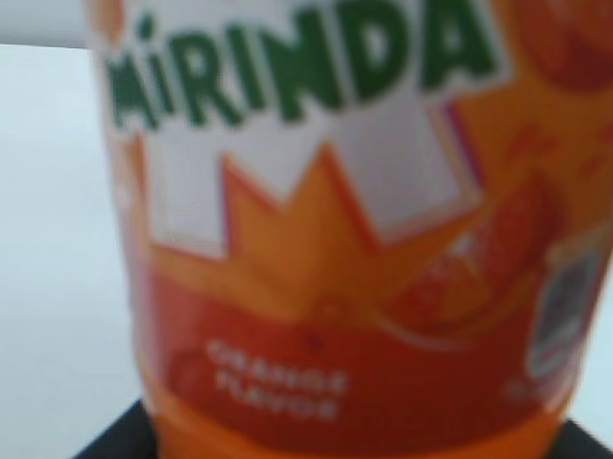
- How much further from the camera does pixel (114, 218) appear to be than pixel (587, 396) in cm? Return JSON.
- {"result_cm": 10}
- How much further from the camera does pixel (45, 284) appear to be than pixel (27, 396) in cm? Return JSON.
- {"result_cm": 6}
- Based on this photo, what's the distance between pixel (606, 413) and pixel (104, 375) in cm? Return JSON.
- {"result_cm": 20}
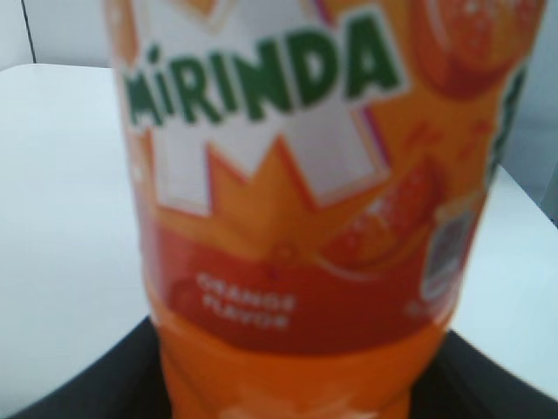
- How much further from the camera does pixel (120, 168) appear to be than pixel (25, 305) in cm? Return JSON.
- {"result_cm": 15}
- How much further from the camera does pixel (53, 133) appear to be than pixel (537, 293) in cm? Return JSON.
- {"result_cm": 16}
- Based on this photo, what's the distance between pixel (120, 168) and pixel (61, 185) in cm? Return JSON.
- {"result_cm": 5}
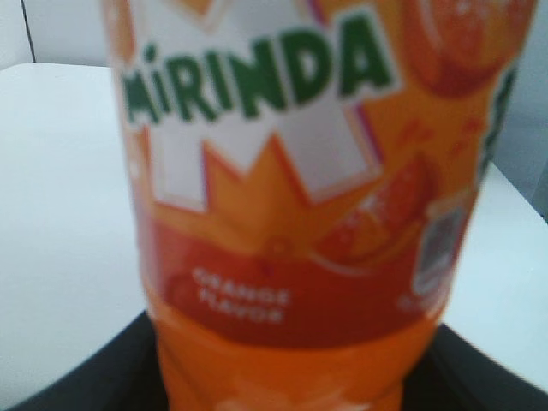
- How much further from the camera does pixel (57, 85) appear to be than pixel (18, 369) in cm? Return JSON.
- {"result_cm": 37}
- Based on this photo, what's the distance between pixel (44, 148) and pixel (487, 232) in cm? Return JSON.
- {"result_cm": 39}
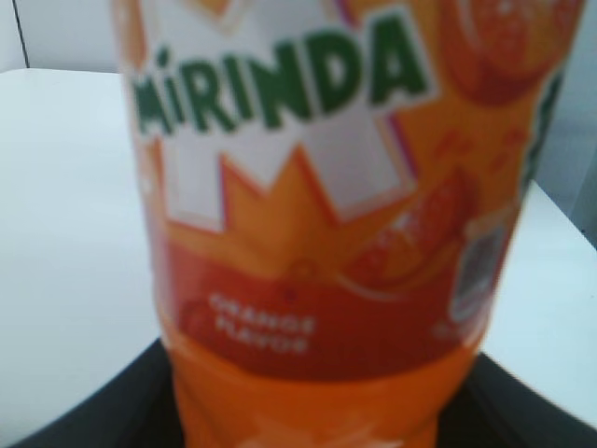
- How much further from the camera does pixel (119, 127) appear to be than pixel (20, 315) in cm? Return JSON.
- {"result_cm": 24}
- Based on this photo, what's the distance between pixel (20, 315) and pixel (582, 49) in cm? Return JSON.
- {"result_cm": 67}
